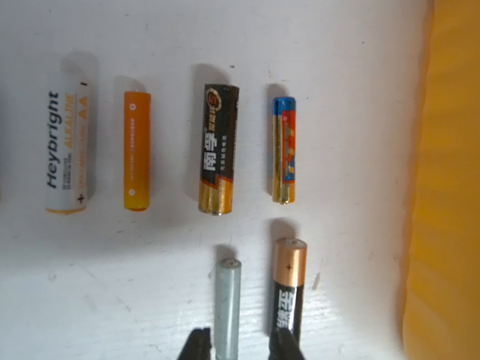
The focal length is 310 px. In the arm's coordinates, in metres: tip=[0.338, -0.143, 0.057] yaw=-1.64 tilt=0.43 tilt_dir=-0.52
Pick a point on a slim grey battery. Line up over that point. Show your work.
Slim grey battery: at (227, 266)
Where the gripper would land: (226, 284)
Offset right in the picture ≈ 0.001 m
Offset up in the picture ≈ 0.007 m
Picture right, in the arm's axes = (cos(yaw), sin(yaw)) = (cos(-1.64), sin(-1.64)) = (-0.069, -0.998)
Picture up, in the arm's axes = (-sin(yaw), cos(yaw)) = (0.998, -0.069)
Move = offset right × picture right + offset up × picture up = 0.001 × (-0.069, -0.998) + 0.007 × (0.998, -0.069) = (0.007, -0.001) m
New position = tip + move = (0.338, -0.143) + (0.007, -0.001) = (0.345, -0.144) m
Length of the move = √(0.007² + (-0.001)²) = 0.007 m
Already lined up (within 0.02 m)? 0.007 < 0.02, so yes
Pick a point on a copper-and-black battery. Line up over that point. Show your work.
Copper-and-black battery: at (290, 249)
Where the gripper would land: (226, 284)
Offset right in the picture ≈ 0.027 m
Offset up in the picture ≈ 0.016 m
Picture right, in the arm's axes = (cos(yaw), sin(yaw)) = (cos(-1.64), sin(-1.64)) = (-0.069, -0.998)
Picture up, in the arm's axes = (-sin(yaw), cos(yaw)) = (0.998, -0.069)
Move = offset right × picture right + offset up × picture up = 0.027 × (-0.069, -0.998) + 0.016 × (0.998, -0.069) = (0.014, -0.028) m
New position = tip + move = (0.338, -0.143) + (0.014, -0.028) = (0.352, -0.171) m
Length of the move = √(0.014² + (-0.028)²) = 0.031 m
Already lined up (within 0.02 m)? 0.031 ≥ 0.02, so no
